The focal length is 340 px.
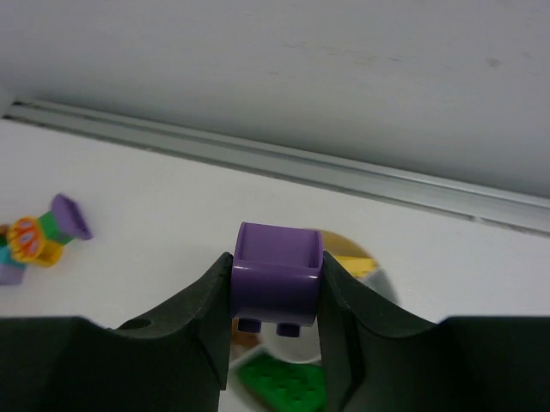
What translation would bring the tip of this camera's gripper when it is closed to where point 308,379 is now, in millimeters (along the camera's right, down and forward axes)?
(25, 110, 112)

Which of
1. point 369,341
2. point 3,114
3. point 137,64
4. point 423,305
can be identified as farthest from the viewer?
point 3,114

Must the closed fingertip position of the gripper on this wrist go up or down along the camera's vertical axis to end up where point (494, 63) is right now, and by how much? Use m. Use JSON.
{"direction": "up", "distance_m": 0.140}

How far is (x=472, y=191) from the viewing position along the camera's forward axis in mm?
388

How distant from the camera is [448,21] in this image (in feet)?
0.821

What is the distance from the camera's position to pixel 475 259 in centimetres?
34.3

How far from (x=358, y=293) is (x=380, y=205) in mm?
303

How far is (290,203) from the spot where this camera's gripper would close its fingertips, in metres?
0.254

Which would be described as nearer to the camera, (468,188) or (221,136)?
(468,188)

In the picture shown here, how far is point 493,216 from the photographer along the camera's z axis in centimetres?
37.1

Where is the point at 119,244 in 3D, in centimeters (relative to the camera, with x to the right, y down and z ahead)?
(-19.6, 4.4, 41.3)

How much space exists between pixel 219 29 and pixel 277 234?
0.278 meters

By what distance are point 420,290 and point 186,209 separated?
28.2cm

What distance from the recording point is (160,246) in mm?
403

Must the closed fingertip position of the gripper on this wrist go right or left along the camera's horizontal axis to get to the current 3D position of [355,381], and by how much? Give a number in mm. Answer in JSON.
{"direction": "right", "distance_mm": 18}

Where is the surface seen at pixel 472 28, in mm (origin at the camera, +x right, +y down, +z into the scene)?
(144, -135, 250)

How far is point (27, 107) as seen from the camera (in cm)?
56.8

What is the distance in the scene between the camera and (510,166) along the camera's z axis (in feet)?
1.194

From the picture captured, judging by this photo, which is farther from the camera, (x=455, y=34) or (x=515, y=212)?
(x=515, y=212)

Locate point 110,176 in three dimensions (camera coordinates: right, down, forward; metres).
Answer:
(-0.230, -0.044, 0.458)

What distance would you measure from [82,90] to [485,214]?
0.584 meters

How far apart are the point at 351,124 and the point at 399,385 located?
1.210 ft

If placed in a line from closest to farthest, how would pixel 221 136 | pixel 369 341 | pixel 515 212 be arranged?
pixel 369 341 < pixel 515 212 < pixel 221 136

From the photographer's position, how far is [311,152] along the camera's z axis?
1.460 ft

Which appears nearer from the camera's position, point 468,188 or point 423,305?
point 423,305

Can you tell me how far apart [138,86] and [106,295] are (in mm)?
280

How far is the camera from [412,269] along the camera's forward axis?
349 mm
